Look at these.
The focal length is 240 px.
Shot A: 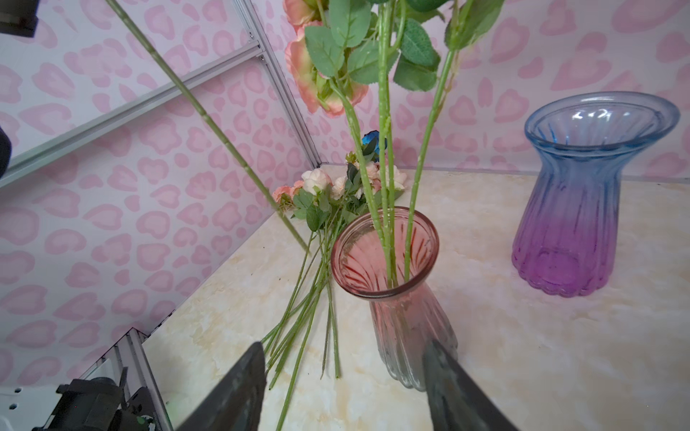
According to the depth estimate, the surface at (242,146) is 76 cm from the camera.
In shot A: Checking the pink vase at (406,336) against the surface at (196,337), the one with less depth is the pink vase at (406,336).
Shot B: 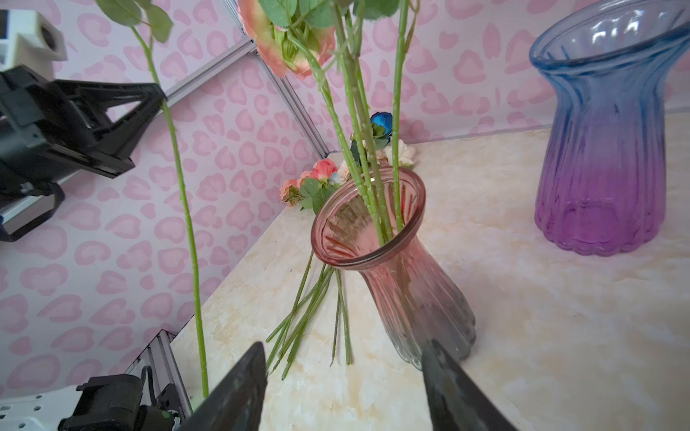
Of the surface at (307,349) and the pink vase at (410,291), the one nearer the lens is the pink vase at (410,291).
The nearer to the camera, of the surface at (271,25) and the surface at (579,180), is the surface at (271,25).
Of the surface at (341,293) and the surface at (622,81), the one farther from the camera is the surface at (341,293).
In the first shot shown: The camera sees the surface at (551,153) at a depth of 23 cm.
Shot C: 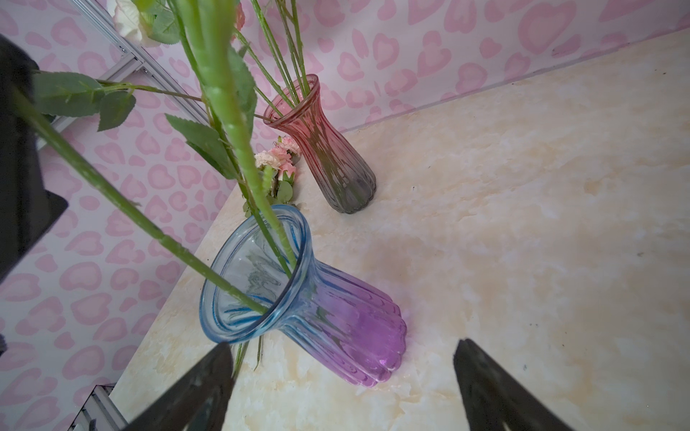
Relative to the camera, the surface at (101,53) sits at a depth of 63 cm.
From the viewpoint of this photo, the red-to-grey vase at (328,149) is 39 cm away.
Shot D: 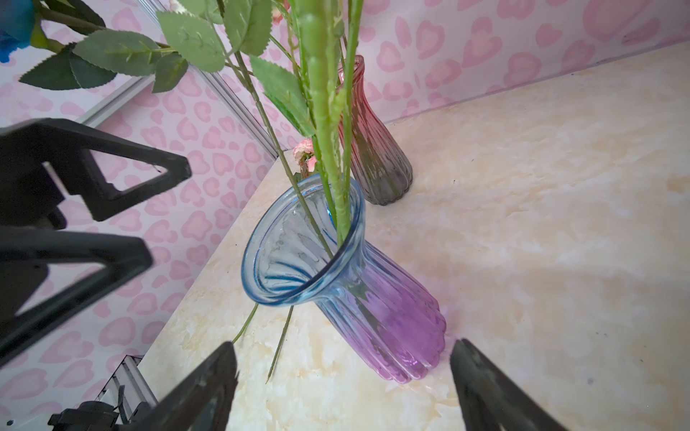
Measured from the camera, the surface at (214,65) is 13 cm away.
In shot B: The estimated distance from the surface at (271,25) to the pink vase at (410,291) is 24 cm.
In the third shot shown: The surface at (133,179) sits 68 cm from the camera.
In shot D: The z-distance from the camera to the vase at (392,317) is 20 cm.
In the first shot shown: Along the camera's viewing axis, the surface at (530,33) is 40 cm out.
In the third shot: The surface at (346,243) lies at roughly 44 cm from the camera.
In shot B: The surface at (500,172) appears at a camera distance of 43 cm.
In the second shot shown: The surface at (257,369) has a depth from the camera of 8 cm.
